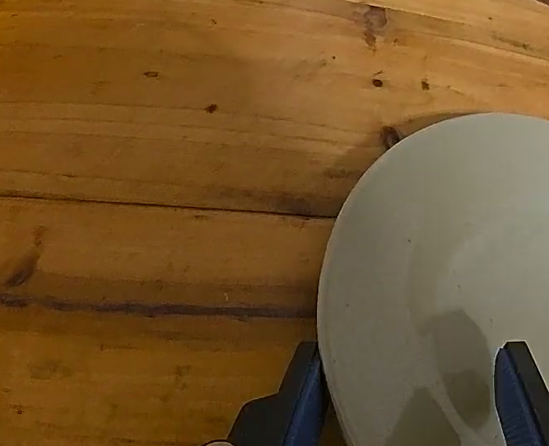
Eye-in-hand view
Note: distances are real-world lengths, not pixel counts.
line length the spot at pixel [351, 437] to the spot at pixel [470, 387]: 0.037 m
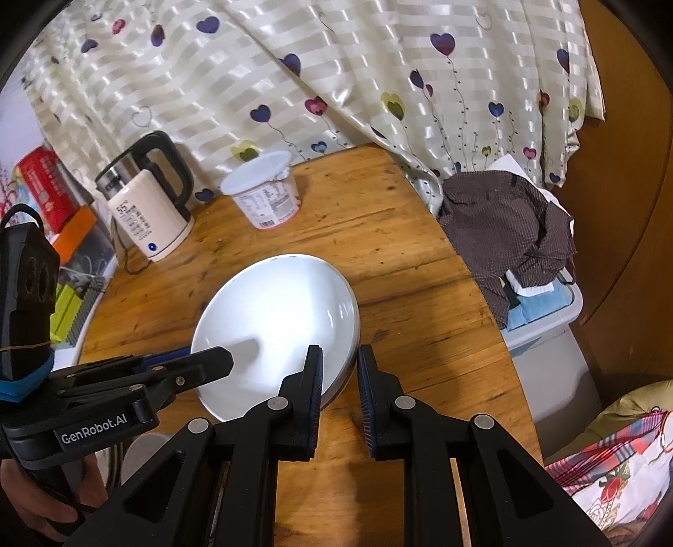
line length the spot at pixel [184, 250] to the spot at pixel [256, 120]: 0.329 m
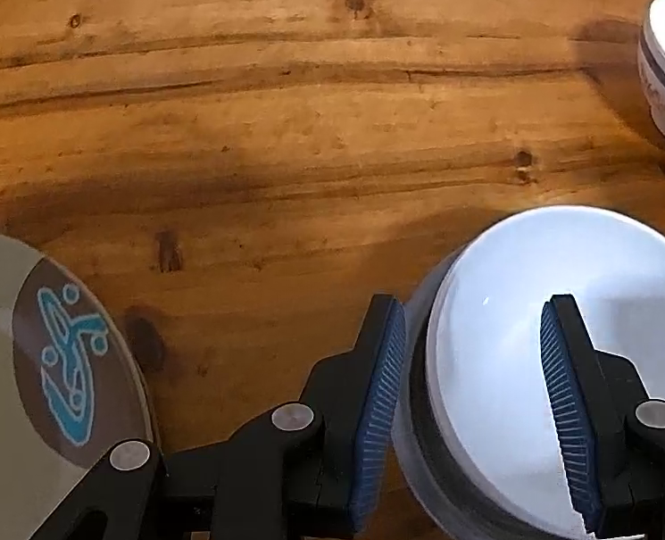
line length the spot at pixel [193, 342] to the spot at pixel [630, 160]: 0.239 m
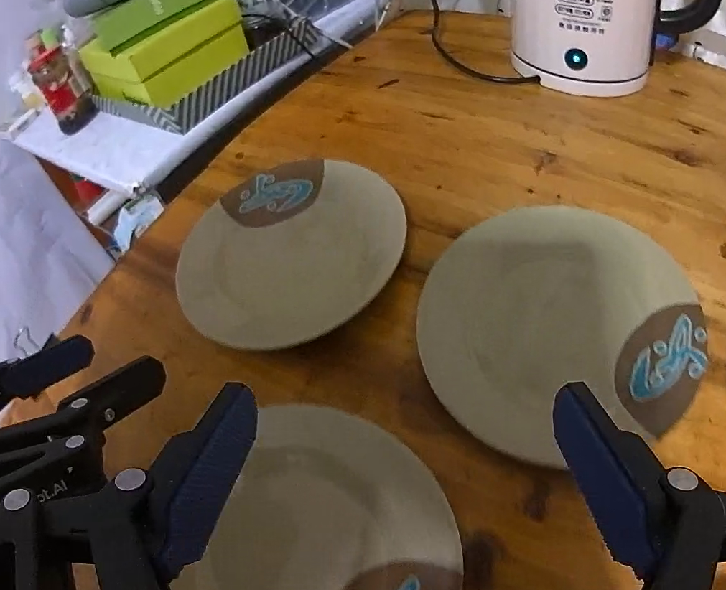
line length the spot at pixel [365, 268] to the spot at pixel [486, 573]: 0.168 m
